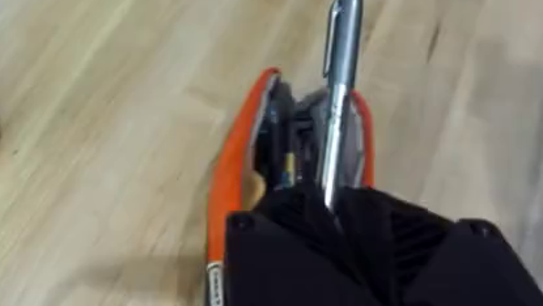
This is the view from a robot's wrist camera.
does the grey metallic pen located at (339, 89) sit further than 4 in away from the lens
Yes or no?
yes
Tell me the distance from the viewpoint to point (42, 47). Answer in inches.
roughly 16.9 in
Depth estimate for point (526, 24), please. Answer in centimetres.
roughly 51.2 cm
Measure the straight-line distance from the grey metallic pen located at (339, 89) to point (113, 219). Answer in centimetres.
roughly 23.6 cm
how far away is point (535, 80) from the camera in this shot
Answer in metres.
roughly 0.486 m
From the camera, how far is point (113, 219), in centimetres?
roughly 37.5 cm
